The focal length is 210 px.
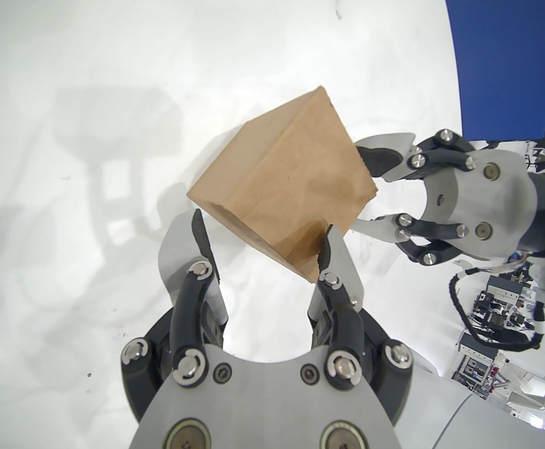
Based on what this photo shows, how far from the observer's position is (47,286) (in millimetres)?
114

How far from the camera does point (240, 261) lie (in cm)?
19.1

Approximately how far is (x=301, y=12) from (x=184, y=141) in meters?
0.159

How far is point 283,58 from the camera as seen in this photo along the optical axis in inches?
6.90

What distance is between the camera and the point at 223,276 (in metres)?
0.184

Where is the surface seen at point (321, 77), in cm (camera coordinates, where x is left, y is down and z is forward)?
(-4.9, -14.4, 20.2)

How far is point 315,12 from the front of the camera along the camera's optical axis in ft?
0.600

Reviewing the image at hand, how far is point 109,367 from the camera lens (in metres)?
0.143

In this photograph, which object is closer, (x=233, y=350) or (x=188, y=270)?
(x=188, y=270)

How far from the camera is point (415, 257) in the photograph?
0.483 feet

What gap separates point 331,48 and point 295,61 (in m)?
0.052

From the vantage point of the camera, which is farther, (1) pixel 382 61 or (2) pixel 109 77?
(1) pixel 382 61

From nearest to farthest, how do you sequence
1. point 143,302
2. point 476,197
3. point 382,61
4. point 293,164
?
point 293,164, point 476,197, point 143,302, point 382,61

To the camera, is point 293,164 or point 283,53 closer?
point 293,164

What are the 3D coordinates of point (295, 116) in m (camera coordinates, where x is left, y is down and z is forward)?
(-0.011, -0.052, 0.100)

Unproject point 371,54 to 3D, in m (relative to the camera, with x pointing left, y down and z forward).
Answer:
(-0.114, -0.197, 0.234)

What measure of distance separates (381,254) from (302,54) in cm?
29.6

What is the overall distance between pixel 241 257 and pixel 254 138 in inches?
4.28

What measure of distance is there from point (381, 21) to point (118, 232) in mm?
353

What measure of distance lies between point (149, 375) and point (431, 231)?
170mm

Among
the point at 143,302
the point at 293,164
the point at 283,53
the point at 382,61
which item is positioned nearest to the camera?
the point at 293,164

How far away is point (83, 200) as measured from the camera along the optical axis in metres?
0.119

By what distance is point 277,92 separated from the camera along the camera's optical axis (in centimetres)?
17.9
